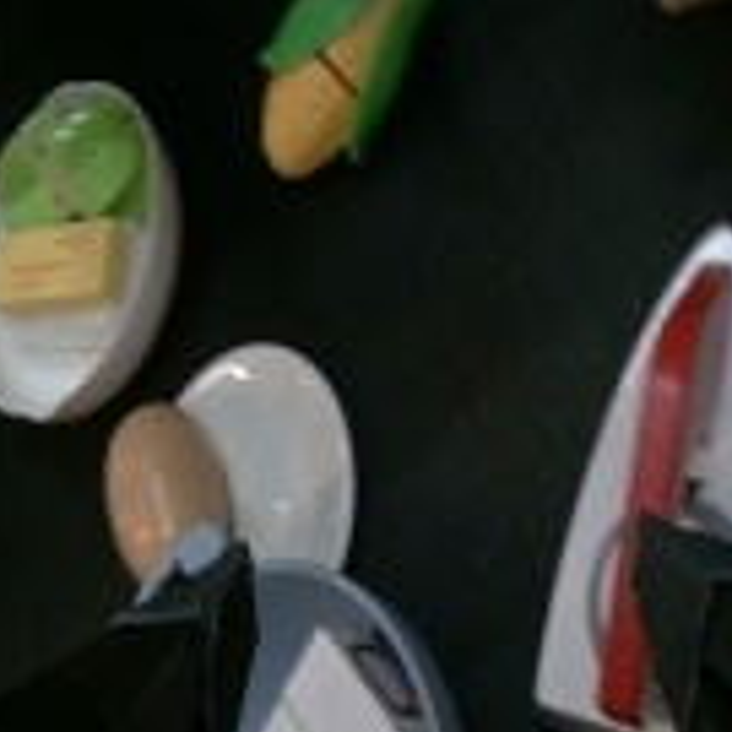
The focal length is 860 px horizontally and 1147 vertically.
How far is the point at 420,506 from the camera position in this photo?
0.293m

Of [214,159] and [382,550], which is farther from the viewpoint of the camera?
[214,159]

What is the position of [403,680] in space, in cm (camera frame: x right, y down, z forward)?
(1.1, 7.1, 25.1)

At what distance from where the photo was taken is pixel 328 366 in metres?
0.327

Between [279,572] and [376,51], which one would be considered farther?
[376,51]

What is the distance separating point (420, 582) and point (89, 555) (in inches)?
6.13

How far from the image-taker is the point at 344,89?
12.68 inches

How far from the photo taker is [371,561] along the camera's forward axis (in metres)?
0.296

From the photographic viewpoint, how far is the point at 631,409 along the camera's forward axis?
0.767 feet

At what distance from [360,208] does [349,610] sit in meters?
0.133

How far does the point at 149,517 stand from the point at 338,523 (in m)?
0.070

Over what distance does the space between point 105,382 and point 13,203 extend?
0.088 m

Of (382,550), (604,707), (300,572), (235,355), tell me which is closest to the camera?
(604,707)

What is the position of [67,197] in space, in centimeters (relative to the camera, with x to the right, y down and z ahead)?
(-13.0, -5.4, 38.4)

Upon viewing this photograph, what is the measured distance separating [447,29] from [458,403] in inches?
4.63

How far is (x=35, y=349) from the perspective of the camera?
394mm

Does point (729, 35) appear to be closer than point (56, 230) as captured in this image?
Yes

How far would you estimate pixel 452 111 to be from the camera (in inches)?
13.00

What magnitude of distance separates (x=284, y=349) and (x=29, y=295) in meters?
0.120

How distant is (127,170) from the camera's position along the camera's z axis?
372mm

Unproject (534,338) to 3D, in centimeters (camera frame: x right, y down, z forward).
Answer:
(5.7, -0.7, 28.8)

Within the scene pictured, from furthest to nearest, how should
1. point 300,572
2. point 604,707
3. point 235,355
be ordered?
point 235,355, point 300,572, point 604,707

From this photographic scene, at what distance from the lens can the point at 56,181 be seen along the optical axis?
38.8 cm
